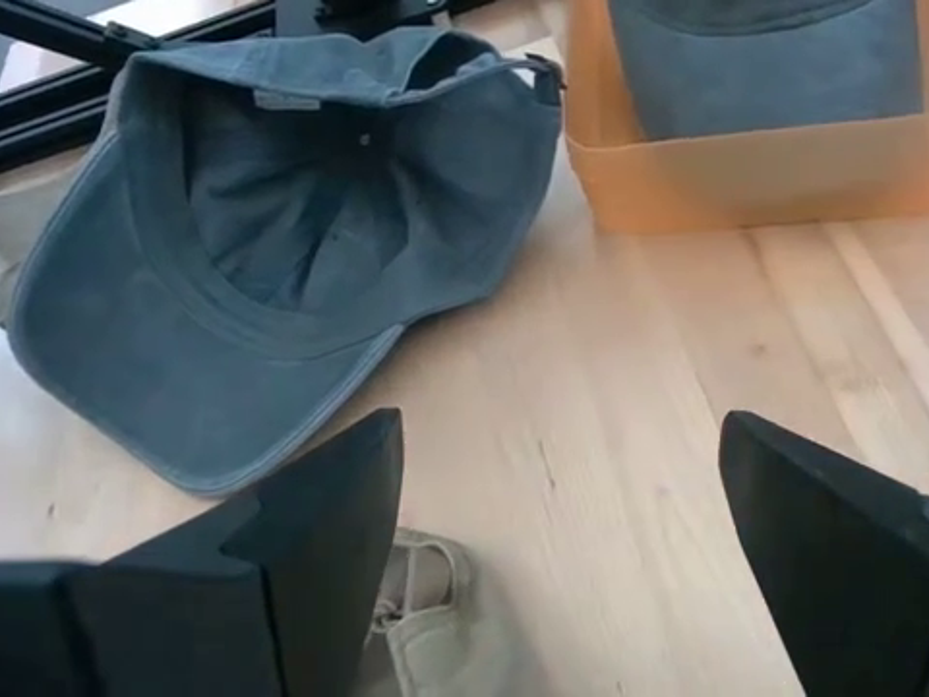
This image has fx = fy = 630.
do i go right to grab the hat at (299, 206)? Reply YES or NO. NO.
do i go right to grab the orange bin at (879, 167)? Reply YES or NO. YES.
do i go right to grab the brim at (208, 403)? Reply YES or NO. NO.
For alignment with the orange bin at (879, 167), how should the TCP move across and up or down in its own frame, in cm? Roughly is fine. Right by 15cm, up by 3cm.
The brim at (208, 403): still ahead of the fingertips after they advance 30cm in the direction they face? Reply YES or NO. NO.
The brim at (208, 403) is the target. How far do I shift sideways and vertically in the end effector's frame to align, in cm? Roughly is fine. Left by 16cm, down by 8cm.
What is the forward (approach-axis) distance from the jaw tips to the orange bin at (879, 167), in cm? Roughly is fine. 18cm.
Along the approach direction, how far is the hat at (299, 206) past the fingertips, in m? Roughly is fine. 0.26m.
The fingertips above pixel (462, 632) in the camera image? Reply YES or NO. YES.
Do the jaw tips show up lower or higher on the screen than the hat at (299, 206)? Lower.
